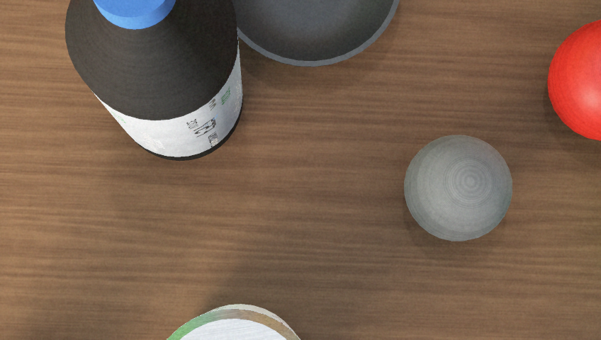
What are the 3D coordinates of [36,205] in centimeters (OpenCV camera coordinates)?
(-14.6, 1.9, 45.7)

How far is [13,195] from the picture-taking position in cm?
45.7

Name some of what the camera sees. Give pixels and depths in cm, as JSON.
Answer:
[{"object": "ball", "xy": [458, 188], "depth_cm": 41.3}]

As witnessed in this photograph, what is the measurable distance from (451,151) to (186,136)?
0.134 meters

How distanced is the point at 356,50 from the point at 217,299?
0.155 meters

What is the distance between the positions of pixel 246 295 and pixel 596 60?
22.3cm

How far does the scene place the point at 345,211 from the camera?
18.30 inches

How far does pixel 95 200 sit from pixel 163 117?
0.430 feet

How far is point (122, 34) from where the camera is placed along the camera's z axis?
0.302 meters

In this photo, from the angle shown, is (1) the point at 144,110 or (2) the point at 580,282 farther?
(2) the point at 580,282

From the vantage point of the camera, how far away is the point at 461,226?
42.0 centimetres

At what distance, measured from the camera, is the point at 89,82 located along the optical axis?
1.090 ft

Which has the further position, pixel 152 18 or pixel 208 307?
pixel 208 307

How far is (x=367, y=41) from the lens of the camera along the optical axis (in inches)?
17.61

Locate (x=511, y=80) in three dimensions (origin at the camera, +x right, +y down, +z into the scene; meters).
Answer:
(0.122, -0.052, 0.481)

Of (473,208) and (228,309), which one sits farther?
(473,208)

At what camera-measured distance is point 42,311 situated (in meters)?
0.449

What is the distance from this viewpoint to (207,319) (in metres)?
0.346
